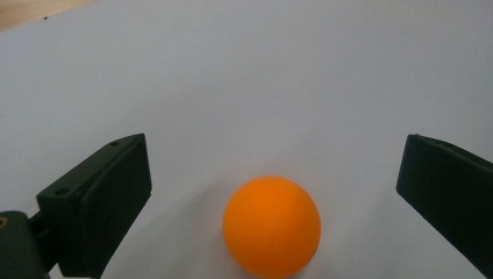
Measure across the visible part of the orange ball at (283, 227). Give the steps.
Real size ≈ 3.8 cm
Edges: (222, 227), (320, 227)
Size in the image = 320 − 222 = 98 px
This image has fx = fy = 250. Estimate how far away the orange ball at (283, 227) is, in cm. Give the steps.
Distance from the camera = focal length × real size / size in the image = 250 × 3.8 / 98 = 9.7 cm
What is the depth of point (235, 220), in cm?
9.5
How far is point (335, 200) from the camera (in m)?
0.136
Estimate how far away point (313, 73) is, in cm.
18.7
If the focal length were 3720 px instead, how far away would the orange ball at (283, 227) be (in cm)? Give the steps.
Distance from the camera = focal length × real size / size in the image = 3720 × 3.8 / 98 = 144.2 cm
